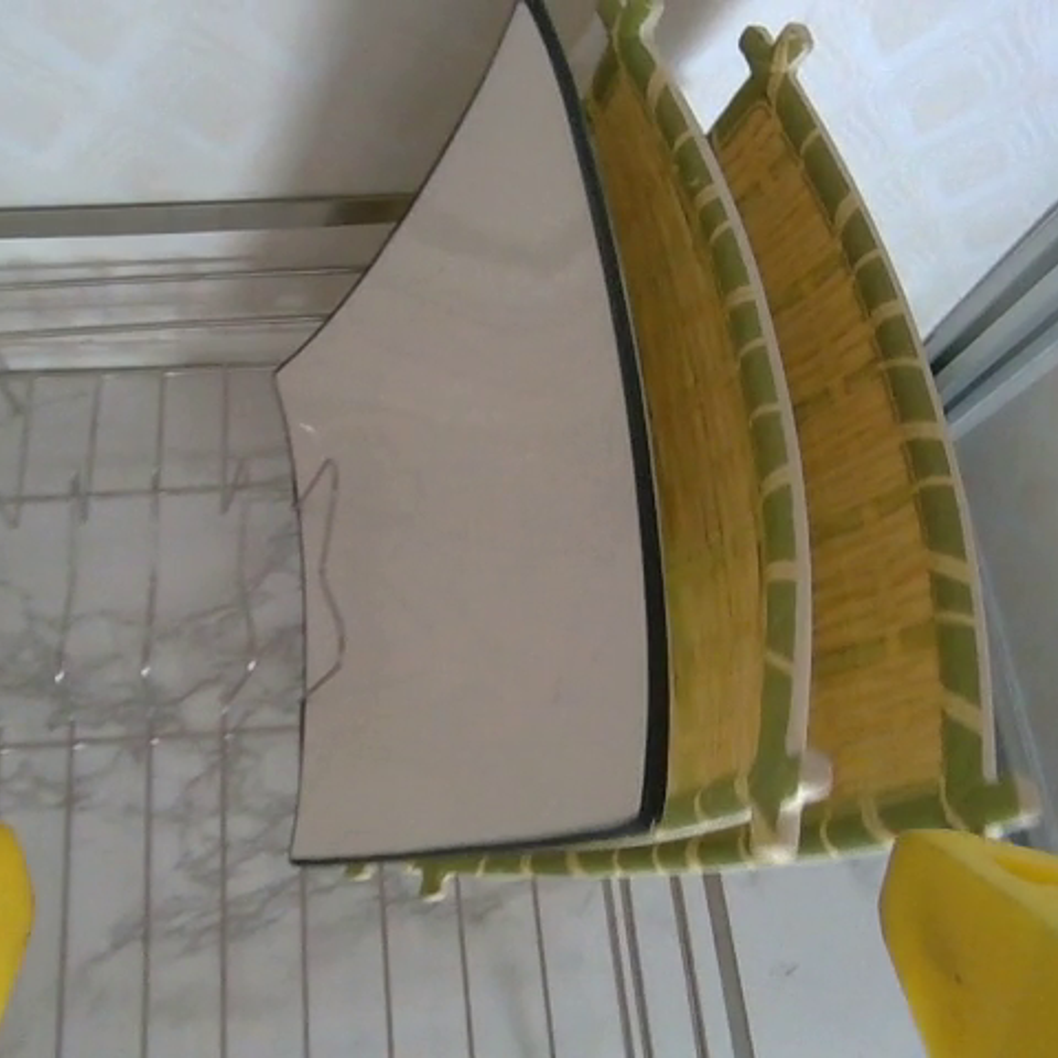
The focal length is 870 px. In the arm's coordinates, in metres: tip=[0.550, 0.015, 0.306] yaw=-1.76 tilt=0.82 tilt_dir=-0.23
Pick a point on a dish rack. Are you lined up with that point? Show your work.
Dish rack: pixel (76, 217)
Going straight down, the gripper lands at: (424, 887)
Offset right in the image ≈ -0.139 m
Offset up in the image ≈ 0.236 m
Image right, in the arm's axes = (cos(yaw), sin(yaw)) = (cos(-1.76), sin(-1.76)) = (-0.188, -0.982)
Image up, in the arm's axes = (-sin(yaw), cos(yaw)) = (0.982, -0.188)
Move = offset right × image right + offset up × image up = -0.139 × (-0.188, -0.982) + 0.236 × (0.982, -0.188) = (0.258, 0.092) m
New position = tip + move = (0.550, 0.015) + (0.258, 0.092) = (0.808, 0.107) m
Distance to move = √(0.258² + 0.092²) = 0.274 m
Lined up (within 0.02 m)? 0.274 ≥ 0.02, so no
